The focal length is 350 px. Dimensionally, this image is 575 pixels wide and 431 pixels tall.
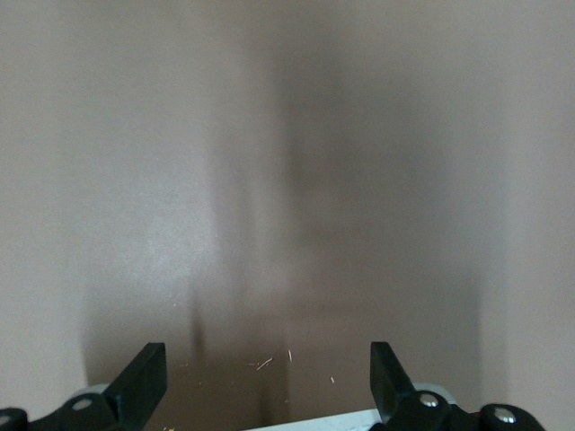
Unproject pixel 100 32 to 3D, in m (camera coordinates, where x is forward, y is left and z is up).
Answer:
(0.268, 0.148, 0.145)

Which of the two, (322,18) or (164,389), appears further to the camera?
(322,18)

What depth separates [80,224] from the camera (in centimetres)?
27.9

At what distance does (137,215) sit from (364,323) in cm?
21.9

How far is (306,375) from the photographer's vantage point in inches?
12.40

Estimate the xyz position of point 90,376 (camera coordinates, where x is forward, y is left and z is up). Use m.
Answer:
(0.291, 0.169, -0.133)

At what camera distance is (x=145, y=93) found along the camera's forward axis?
0.907 ft

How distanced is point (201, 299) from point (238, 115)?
0.519 ft

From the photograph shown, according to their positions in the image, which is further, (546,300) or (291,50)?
(546,300)

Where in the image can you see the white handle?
(332, 420)

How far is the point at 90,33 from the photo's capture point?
267 millimetres

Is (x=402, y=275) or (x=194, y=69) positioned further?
(x=402, y=275)

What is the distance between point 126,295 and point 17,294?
84 mm

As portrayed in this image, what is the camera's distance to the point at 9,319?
27.9cm

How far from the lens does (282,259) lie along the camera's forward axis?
303 millimetres

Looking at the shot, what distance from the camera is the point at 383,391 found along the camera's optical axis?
12.8 cm

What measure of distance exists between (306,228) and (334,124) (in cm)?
9.2

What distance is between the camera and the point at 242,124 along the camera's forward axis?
0.945 feet
